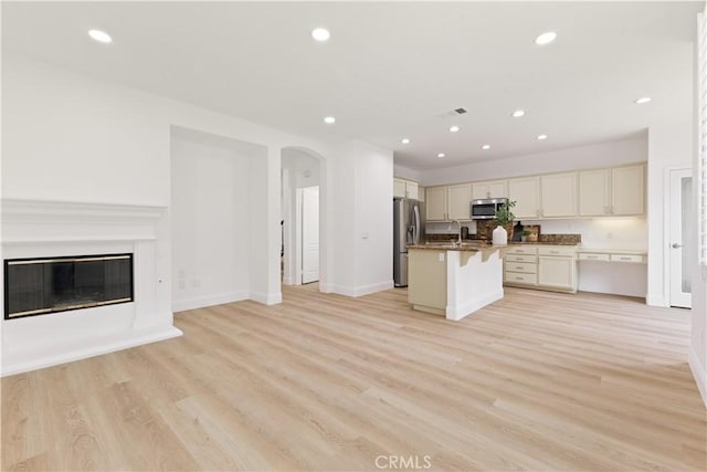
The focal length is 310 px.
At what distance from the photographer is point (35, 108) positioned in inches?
112

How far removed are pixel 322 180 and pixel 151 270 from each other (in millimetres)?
3163

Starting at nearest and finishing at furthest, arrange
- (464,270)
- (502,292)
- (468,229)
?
1. (464,270)
2. (502,292)
3. (468,229)

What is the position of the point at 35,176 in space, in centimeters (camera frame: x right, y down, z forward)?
(-287, -54, 284)

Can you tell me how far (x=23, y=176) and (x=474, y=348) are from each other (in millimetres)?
4356

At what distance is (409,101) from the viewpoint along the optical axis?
379 centimetres

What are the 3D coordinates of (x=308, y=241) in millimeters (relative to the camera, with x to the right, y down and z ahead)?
(-955, 118, 6727)

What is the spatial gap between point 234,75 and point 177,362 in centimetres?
274

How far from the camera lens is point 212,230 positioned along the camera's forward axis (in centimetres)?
468

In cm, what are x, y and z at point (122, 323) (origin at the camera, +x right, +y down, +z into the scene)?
(-237, 89, 322)

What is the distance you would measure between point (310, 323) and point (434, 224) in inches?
197

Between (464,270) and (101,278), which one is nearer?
(101,278)

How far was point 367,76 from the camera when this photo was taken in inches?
125

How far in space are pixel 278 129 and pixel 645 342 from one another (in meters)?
5.16

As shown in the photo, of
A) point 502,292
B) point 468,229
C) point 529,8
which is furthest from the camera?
point 468,229

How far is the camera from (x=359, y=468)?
1502mm

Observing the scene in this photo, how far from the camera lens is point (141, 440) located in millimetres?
1701

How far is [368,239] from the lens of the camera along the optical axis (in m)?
5.69

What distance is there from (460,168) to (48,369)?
7.53 m

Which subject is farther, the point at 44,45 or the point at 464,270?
the point at 464,270

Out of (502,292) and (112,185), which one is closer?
(112,185)

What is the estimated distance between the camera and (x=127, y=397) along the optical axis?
2139mm

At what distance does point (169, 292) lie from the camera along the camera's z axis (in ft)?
11.9
